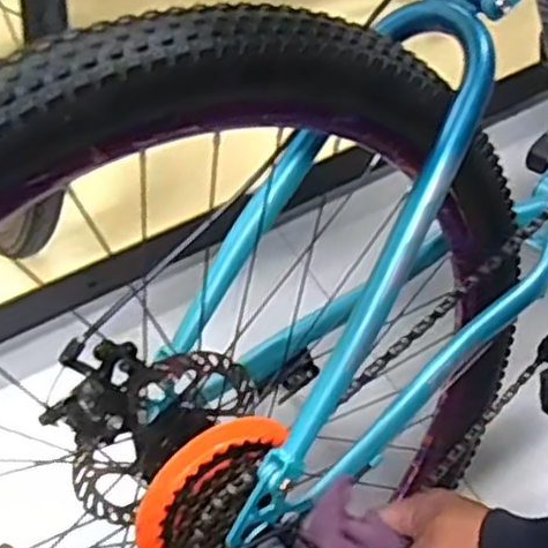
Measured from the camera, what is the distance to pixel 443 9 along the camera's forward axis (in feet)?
1.746

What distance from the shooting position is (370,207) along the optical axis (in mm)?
1054

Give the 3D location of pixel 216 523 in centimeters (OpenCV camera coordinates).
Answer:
(-3.8, 16.7, 52.6)

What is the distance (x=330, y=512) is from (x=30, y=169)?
0.984ft

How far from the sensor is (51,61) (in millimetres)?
376

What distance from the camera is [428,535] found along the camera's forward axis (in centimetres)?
48.5

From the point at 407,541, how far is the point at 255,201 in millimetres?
251

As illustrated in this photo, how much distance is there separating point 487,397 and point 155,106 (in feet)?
1.488

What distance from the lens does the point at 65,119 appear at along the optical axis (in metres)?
0.381

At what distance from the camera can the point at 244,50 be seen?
41.8cm

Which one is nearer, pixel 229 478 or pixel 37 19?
pixel 229 478

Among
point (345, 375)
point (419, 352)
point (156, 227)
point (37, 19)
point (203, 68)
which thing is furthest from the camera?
point (156, 227)

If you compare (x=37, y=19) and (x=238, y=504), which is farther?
(x=37, y=19)

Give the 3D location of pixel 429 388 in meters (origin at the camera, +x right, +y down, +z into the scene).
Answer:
(0.122, 0.089, 0.610)

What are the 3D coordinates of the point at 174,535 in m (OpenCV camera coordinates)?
(-0.067, 0.178, 0.534)

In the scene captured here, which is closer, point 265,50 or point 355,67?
point 265,50

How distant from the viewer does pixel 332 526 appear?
532 mm

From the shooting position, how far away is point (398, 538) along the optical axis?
0.521 m

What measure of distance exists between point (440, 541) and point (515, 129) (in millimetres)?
879

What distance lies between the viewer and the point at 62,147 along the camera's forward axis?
0.390 metres

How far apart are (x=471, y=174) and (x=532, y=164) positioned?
0.217m

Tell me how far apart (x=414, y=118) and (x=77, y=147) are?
0.233 meters

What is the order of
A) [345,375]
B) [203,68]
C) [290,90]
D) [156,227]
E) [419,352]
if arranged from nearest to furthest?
1. [203,68]
2. [290,90]
3. [345,375]
4. [419,352]
5. [156,227]
